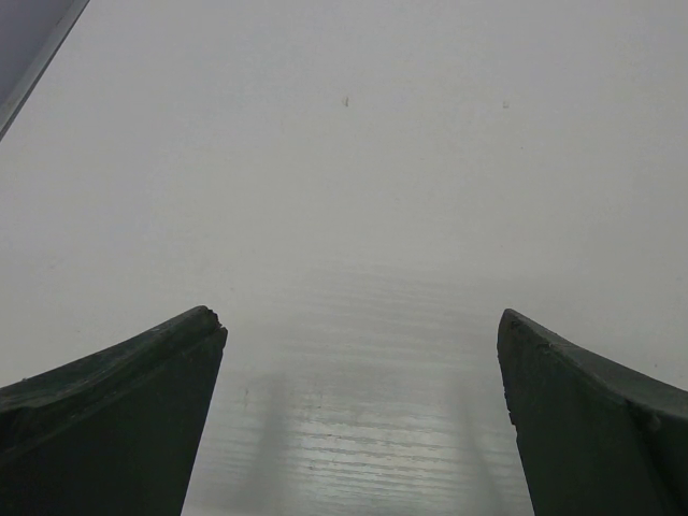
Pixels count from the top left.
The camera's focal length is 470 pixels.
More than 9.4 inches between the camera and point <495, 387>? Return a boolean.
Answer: false
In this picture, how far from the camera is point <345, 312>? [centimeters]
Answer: 21 centimeters
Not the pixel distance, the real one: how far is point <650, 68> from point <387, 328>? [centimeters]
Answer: 24 centimeters
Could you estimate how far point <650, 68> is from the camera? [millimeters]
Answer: 274 millimeters
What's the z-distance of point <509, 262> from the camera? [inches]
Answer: 8 inches
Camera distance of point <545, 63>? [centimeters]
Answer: 28 centimeters
